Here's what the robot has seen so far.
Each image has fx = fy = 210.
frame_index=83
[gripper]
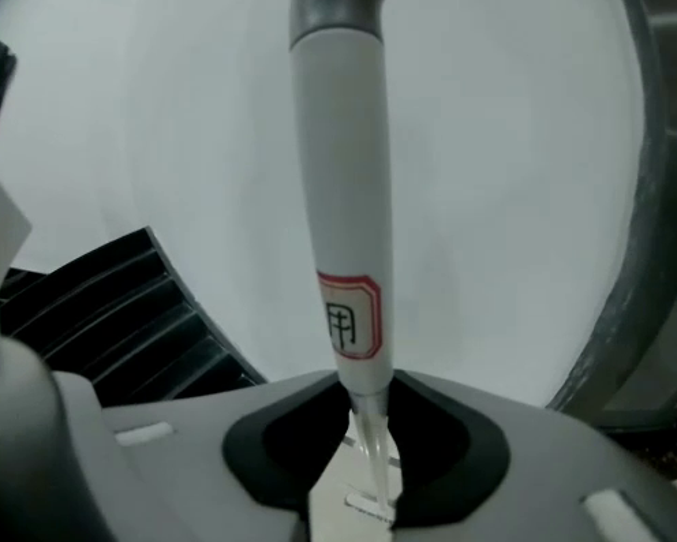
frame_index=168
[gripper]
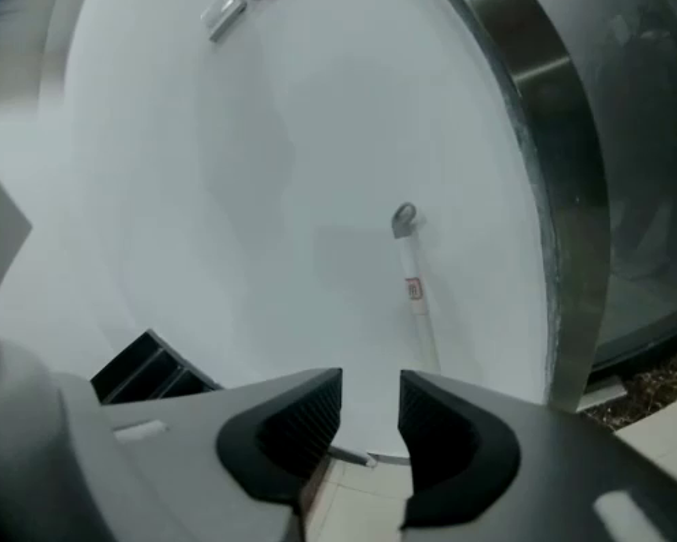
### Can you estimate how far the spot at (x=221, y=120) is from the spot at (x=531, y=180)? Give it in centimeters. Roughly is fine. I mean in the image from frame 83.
51 cm

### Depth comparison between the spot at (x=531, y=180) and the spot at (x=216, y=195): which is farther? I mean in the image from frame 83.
The spot at (x=216, y=195)

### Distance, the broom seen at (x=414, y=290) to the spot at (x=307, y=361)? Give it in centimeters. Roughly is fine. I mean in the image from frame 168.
33 cm

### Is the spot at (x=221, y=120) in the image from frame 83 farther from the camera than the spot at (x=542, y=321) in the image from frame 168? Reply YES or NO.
YES

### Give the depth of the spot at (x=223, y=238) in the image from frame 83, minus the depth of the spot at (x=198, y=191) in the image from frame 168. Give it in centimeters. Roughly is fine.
13 cm

